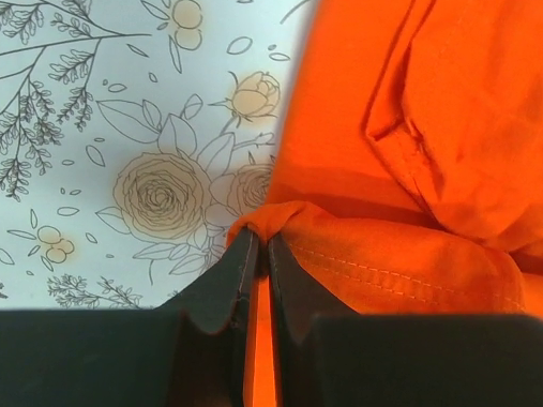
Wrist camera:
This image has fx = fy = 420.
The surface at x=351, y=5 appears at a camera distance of 5.6 inches.
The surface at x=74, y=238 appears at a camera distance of 7.0 inches.
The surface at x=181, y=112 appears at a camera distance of 6.3 inches.
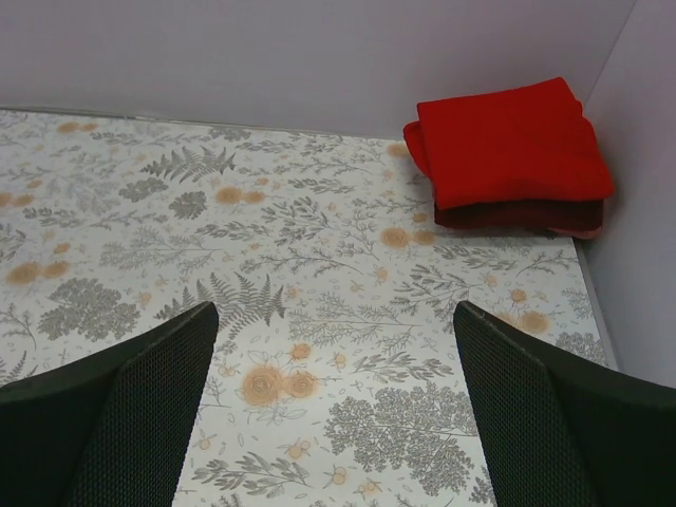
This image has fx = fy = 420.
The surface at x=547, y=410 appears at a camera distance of 3.3 inches.
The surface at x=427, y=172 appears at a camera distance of 22.1 inches.
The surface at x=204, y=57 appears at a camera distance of 27.7 inches.
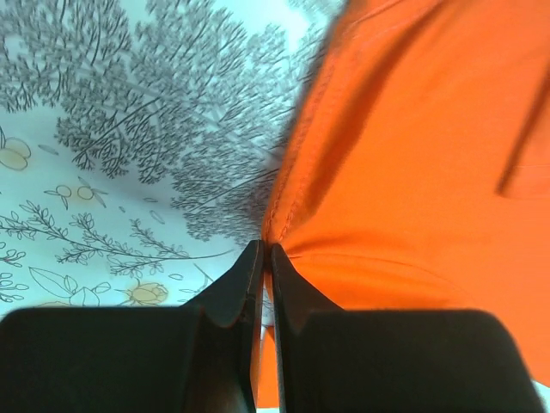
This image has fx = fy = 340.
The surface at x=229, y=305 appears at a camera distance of 3.1 inches.
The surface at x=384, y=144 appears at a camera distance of 6.1 inches.
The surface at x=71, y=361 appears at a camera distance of 1.2 inches.
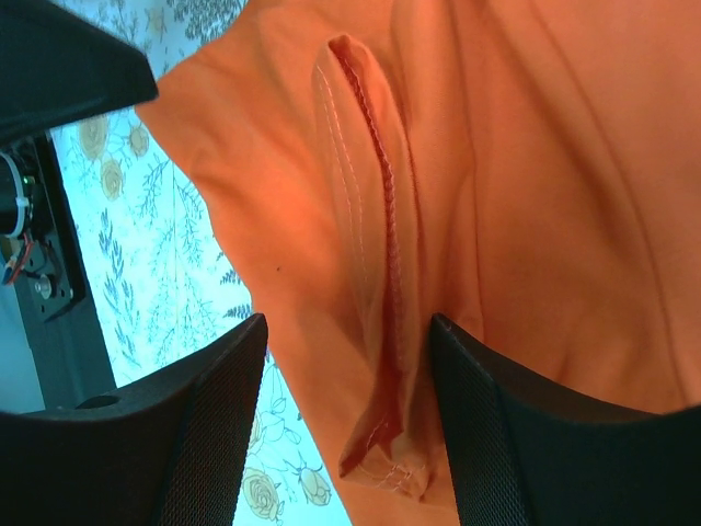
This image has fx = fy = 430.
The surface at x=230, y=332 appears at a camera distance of 4.9 inches.
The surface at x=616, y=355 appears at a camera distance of 4.9 inches.
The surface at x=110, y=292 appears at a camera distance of 11.5 inches.
